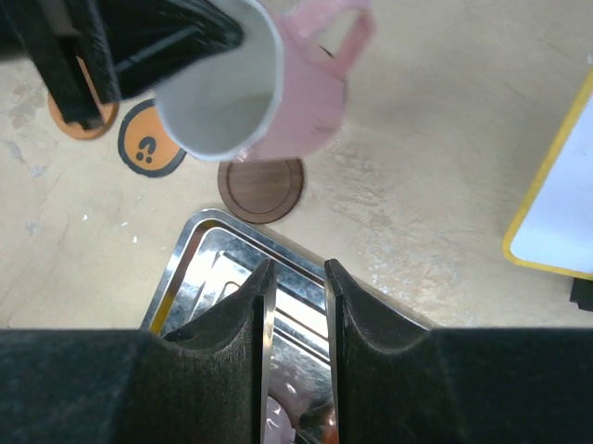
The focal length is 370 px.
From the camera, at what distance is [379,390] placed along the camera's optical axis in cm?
5.5

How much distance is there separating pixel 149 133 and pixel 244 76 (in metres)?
0.212

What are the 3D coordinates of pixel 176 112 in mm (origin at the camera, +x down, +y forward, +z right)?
(-63, 200, -70)

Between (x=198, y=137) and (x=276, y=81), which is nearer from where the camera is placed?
(x=276, y=81)

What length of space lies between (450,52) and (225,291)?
0.319 metres

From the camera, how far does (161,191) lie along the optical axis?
39.9 cm

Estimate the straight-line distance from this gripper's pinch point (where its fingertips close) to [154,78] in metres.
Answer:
0.124

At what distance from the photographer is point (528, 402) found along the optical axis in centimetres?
3.1

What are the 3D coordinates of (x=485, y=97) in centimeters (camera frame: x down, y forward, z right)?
(-11.3, 31.6, 16.0)

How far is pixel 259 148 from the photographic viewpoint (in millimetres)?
184

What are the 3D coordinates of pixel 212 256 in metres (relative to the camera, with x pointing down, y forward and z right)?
(0.032, 0.392, -0.097)

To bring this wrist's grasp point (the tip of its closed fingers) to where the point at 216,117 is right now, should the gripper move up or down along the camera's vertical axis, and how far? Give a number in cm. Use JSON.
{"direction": "up", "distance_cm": 8.1}

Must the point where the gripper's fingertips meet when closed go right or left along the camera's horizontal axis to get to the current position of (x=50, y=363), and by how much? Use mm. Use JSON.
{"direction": "left", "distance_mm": 22}

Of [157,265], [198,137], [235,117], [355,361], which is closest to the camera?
[355,361]

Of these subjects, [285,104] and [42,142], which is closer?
[285,104]

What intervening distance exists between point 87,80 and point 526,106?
1.071 ft

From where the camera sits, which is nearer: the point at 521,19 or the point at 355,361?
the point at 355,361

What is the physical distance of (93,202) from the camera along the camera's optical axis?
422 mm

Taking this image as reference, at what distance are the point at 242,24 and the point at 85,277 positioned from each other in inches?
14.63

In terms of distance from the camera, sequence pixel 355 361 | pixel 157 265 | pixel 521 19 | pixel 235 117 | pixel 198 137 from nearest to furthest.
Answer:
pixel 355 361 → pixel 198 137 → pixel 235 117 → pixel 521 19 → pixel 157 265

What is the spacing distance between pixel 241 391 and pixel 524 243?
0.938 ft

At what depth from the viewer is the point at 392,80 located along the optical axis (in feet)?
1.090

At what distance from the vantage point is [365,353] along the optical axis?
0.057 meters

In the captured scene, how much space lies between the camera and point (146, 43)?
0.566 feet

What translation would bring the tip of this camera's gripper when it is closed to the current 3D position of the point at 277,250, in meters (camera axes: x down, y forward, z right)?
(0.008, 0.214, -0.024)

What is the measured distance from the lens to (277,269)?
37.5 cm
